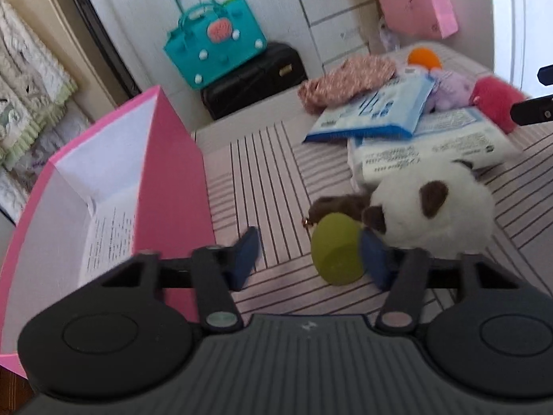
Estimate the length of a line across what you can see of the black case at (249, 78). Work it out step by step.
Actual size ≈ 34.6 cm
Edge pixels: (202, 99), (299, 56)
Size in the image = √((299 - 202)² + (99 - 56)²) = 106 px
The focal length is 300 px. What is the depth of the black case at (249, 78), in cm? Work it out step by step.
Distance from the camera = focal length × actual size / size in the image = 300 × 34.6 / 106 = 97.9 cm
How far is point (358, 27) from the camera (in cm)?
118.9
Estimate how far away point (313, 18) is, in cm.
109.3
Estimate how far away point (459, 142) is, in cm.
21.3
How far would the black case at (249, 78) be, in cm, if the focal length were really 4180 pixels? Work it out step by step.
Distance from the camera = focal length × actual size / size in the image = 4180 × 34.6 / 106 = 1364.4 cm
